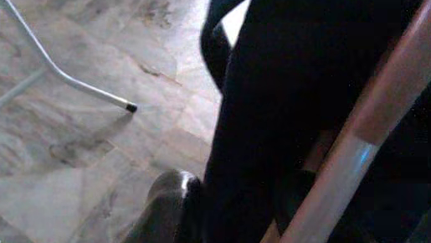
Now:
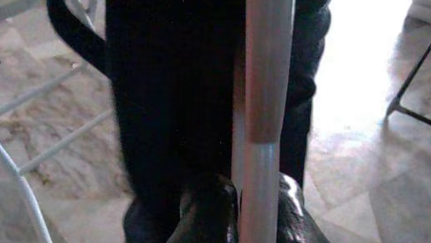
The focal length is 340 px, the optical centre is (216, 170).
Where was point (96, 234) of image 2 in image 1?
[38, 209]
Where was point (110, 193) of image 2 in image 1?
[46, 165]
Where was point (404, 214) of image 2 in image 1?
hidden
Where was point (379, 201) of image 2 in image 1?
hidden
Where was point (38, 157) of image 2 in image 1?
out of view
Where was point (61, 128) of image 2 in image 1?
out of view
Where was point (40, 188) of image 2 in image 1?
out of view
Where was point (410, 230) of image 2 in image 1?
hidden
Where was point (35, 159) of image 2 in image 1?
out of view
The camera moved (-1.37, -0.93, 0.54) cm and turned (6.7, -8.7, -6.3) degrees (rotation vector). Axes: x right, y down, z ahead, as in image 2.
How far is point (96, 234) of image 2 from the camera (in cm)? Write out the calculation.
In image 1: (38, 209)
Lens distortion: small
With the camera's turn undone = (38, 209) rotated by (-6.7, 8.7, 6.3) degrees = (92, 230)
Parallax in x = 92 - 96 = -4 px, too small to triangulate
Depth by eye ~ 83.3 cm
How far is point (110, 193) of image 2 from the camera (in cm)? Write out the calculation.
In image 1: (46, 165)
Lens distortion: small
With the camera's turn undone = (46, 165) rotated by (-6.7, 8.7, 6.3) degrees = (105, 189)
Parallax in x = 105 - 110 = -5 px, too small to triangulate
Depth by eye ~ 90.6 cm
